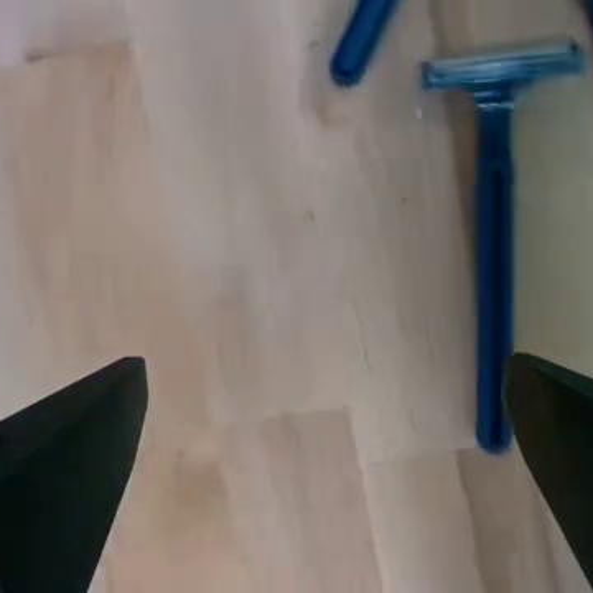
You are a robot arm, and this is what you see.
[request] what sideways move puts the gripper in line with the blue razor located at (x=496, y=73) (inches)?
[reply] 2 in to the right, more or less.
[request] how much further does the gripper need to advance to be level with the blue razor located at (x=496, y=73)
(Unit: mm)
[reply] About 61 mm, forward only.
